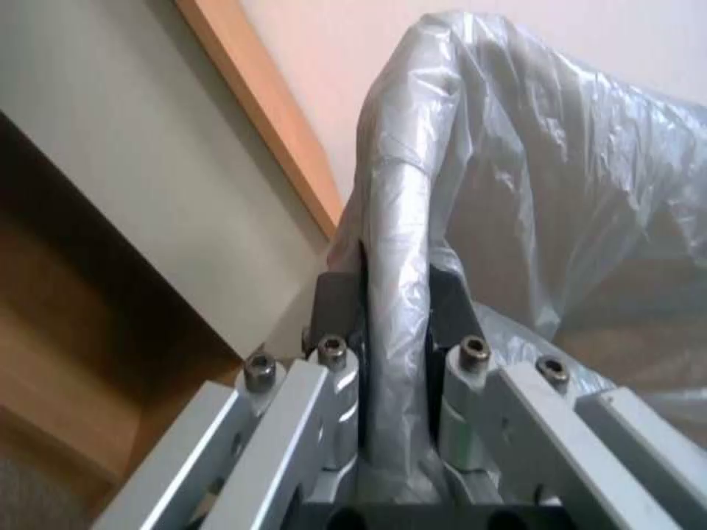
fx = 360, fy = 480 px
Comparing the point at (451, 36) with the point at (7, 207), the nearer to the camera is the point at (451, 36).
The z-distance from the camera to the point at (138, 178) is 0.307 m.
The distance between the lens and the point at (216, 54) is 0.268 m.
From the lens, the point at (241, 189) is about 0.330 m away.
Seen from the camera, the point at (274, 288) lies at a depth of 0.381 m.
